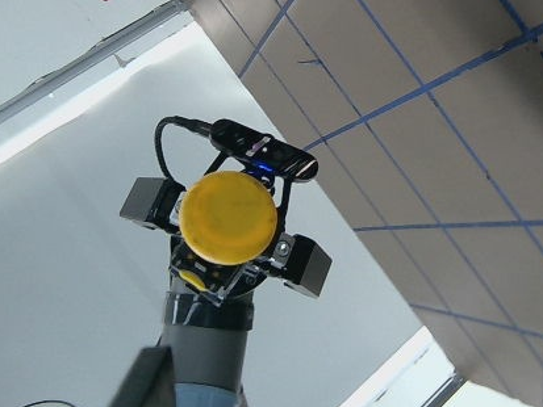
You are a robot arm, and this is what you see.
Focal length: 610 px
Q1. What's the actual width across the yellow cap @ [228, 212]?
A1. 4.5 centimetres.

